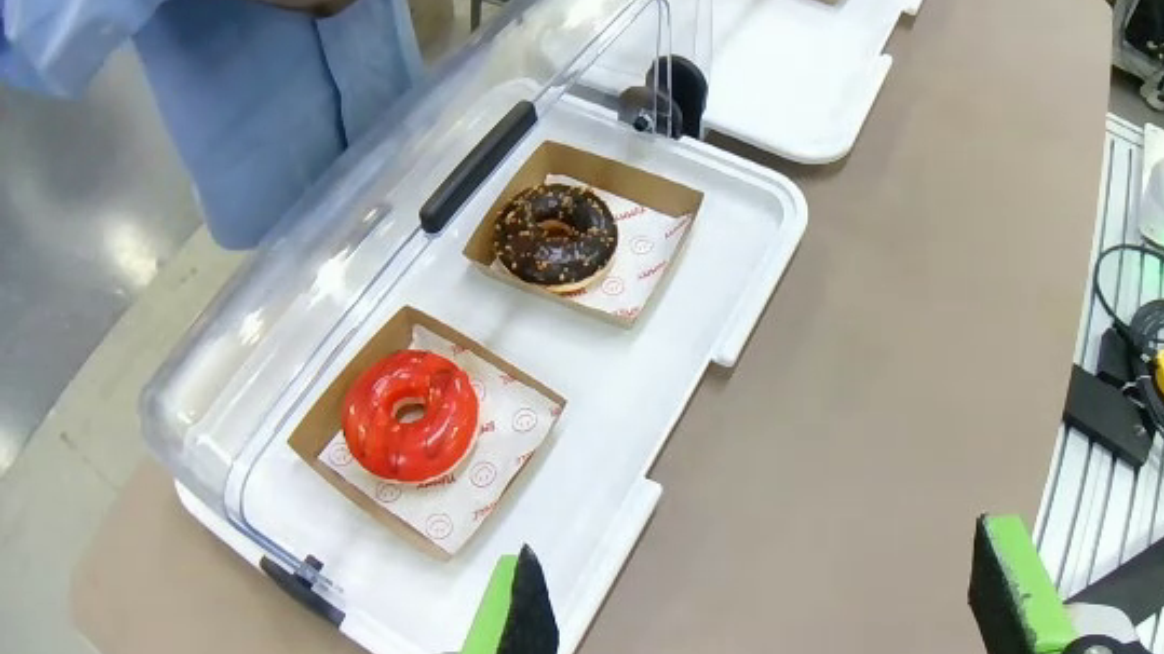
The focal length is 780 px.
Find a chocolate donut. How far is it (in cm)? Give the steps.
Pixel: (553, 234)
Opposite edges: (497, 238), (616, 238)
Apparent size = 616 - 497 = 119 px
Physical size: about 8.8 cm
Depth = focal length * physical size / apparent size = 780 * 8.8 / 119 = 57.7 cm
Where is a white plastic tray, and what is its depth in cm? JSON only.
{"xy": [584, 503], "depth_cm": 48.8}
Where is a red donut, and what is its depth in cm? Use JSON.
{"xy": [404, 450], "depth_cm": 46.5}
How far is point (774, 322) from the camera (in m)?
0.58
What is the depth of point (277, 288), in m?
0.36
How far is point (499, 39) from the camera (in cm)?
45.3
